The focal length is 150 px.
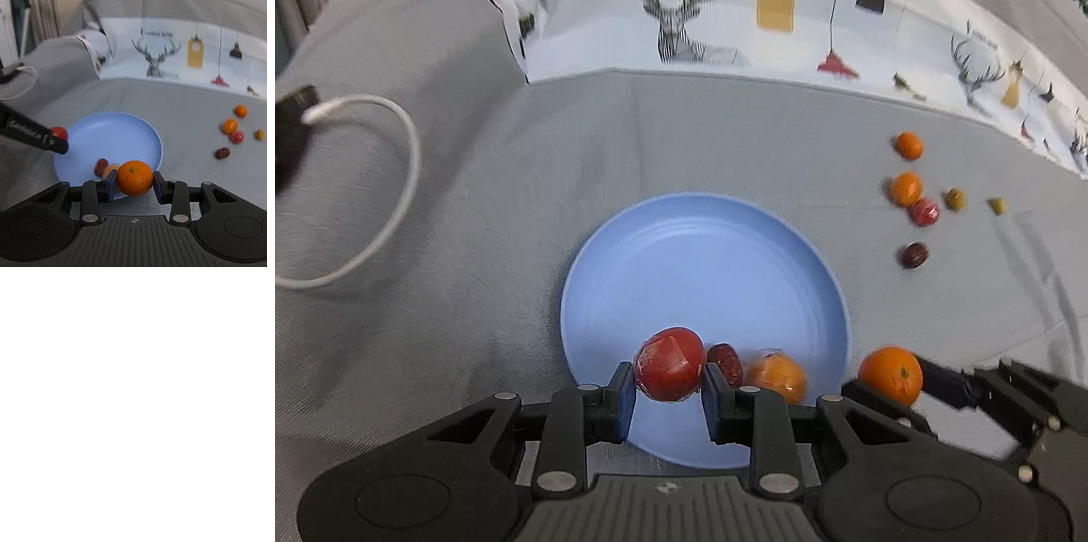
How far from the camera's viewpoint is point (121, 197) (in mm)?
204

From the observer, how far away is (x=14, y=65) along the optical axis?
0.261m

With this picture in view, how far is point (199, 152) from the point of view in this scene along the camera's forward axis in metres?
0.283

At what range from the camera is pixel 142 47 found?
0.536 meters

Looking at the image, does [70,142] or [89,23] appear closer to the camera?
[70,142]

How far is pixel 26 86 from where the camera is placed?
0.852 ft

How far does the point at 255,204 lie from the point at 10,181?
442 mm

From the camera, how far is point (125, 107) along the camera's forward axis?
398 mm

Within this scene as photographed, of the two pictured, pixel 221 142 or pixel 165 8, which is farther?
pixel 165 8

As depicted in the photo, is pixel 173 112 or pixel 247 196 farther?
pixel 173 112

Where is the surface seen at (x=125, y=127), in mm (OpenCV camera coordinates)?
(-17, -12, 324)

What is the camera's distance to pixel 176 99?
414 mm

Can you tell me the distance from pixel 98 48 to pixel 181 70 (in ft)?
1.045

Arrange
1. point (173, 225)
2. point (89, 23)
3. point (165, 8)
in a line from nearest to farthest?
point (173, 225)
point (165, 8)
point (89, 23)

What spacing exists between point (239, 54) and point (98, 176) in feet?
2.080

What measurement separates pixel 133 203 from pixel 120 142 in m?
0.125

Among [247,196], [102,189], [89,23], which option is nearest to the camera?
[102,189]

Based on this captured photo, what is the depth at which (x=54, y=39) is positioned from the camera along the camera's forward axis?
0.416 m

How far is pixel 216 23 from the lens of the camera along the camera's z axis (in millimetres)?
407

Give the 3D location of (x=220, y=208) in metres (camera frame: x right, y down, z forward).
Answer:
(0.041, 0.035, 0.057)

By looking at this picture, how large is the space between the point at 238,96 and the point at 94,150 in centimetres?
48.1

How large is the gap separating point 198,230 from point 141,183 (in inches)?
2.99

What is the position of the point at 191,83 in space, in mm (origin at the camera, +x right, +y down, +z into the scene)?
(198, -175, 484)
